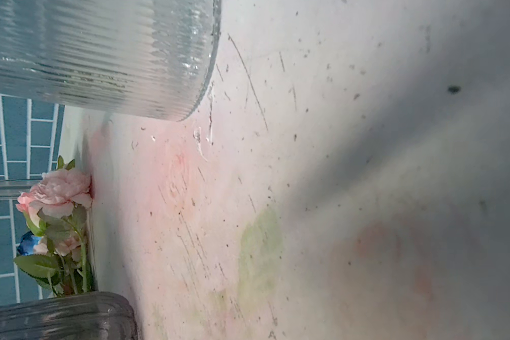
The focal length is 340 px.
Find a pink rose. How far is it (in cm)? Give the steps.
Position in the image: (64, 188)
Edges: (48, 172), (60, 217)
Size in the image = √((60 − 48)² + (217 − 172)²) = 47 px
Real size ≈ 5.4 cm
Distance from the camera = focal length × real size ÷ size in the image = 340 × 5.4 ÷ 47 = 39.1 cm
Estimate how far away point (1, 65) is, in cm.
14.3
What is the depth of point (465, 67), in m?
0.077
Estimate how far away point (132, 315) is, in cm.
31.2
